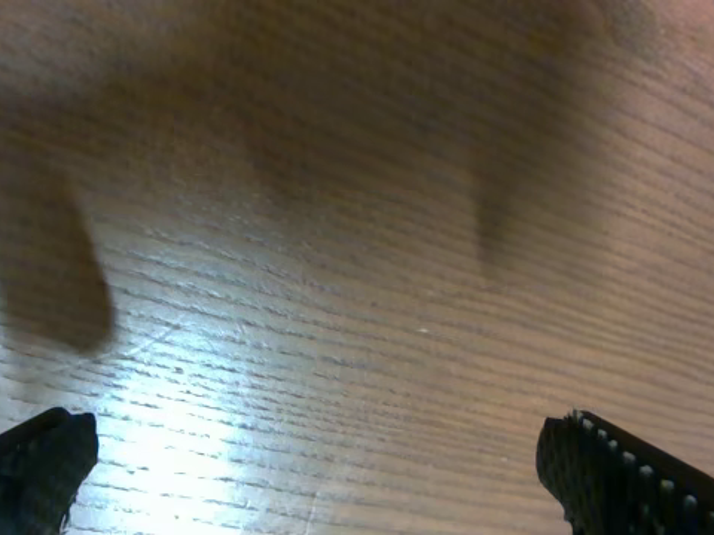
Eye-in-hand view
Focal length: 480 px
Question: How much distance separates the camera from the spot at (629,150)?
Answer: 13.4 centimeters

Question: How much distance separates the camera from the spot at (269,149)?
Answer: 10.5 centimeters

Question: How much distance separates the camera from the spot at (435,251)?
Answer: 12.6 centimeters

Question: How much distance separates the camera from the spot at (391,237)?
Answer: 12.0 centimeters

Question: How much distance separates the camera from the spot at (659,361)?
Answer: 16.4 centimeters

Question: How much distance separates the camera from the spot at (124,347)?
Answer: 10.8 centimeters

